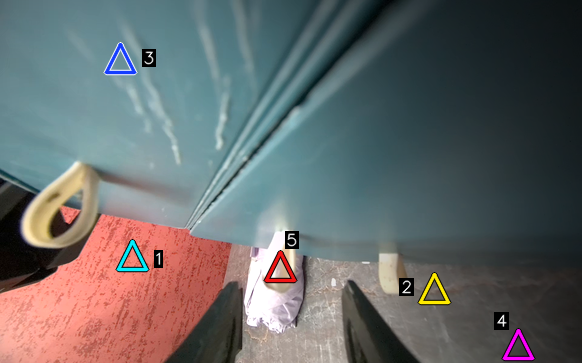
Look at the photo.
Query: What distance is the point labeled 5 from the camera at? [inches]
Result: Its depth is about 3.5 inches.
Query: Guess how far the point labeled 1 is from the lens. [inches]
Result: Somewhere near 21.4 inches.
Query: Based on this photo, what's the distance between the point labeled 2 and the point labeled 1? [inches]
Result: About 26.2 inches, straight-line.
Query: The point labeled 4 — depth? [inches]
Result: 3.9 inches from the camera.
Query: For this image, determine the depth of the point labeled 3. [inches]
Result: Approximately 1.2 inches.
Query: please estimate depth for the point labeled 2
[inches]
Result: It's roughly 5.3 inches from the lens.
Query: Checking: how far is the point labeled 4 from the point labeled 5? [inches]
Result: ~4.8 inches
